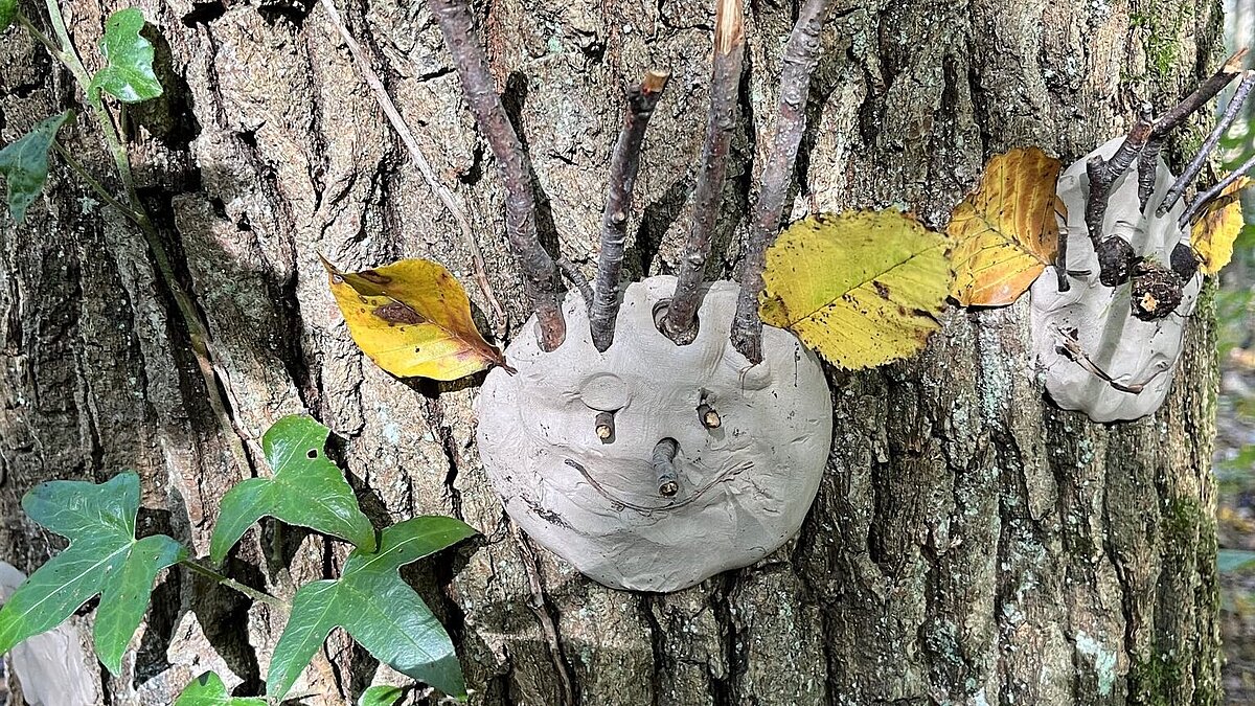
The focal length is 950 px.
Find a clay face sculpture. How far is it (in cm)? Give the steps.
Position in the image: (652, 423)
Endpoints: (481, 442), (829, 442)
Size in the image = 829 - 481 = 348 px
Actual size ~ 11.4 cm
Distance = focal length * actual size / size in the image = 950 * 11.4 / 348 = 31.1 cm
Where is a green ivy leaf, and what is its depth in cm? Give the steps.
Position in the image: (377, 612)
Endpoints: (266, 677), (475, 531)
Size in the image = sqrt((475 - 266)**2 + (677 - 531)**2) = 255 px
Actual size ~ 8.2 cm
Distance = focal length * actual size / size in the image = 950 * 8.2 / 255 = 30.5 cm
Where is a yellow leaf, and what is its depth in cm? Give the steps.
Position in the image: (858, 285)
Endpoints: (765, 292), (948, 281)
Size in the image = sqrt((948 - 765)**2 + (292 - 281)**2) = 183 px
Actual size ~ 5.6 cm
Distance = focal length * actual size / size in the image = 950 * 5.6 / 183 = 29.1 cm
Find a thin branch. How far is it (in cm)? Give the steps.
Position in the image: (621, 206)
Endpoints: (596, 347), (648, 70)
Size in the image = sqrt((648 - 596)**2 + (347 - 70)**2) = 282 px
Actual size ~ 8.0 cm
Distance = focal length * actual size / size in the image = 950 * 8.0 / 282 = 27.0 cm
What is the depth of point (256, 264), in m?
0.33
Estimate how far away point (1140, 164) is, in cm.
31.9
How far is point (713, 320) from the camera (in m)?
0.31
